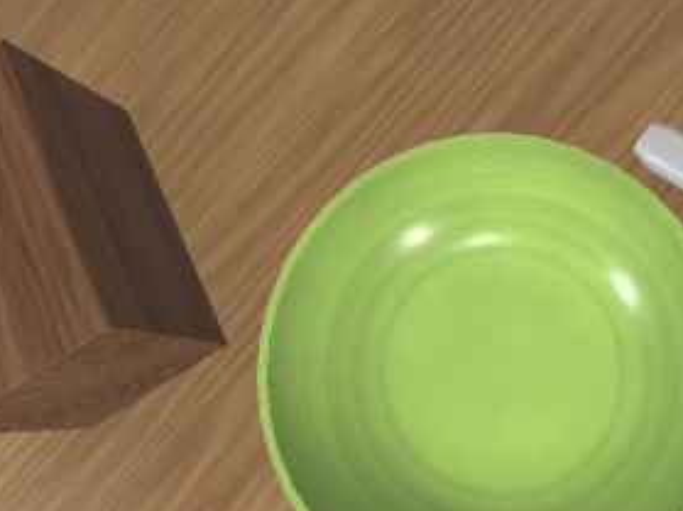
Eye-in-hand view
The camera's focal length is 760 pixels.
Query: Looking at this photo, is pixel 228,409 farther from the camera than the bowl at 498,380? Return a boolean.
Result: True
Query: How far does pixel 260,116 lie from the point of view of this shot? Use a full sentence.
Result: From the lens, pixel 260,116 is about 28.3 centimeters away.
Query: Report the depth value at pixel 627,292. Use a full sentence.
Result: The distance between the lens and pixel 627,292 is 21.3 centimeters.
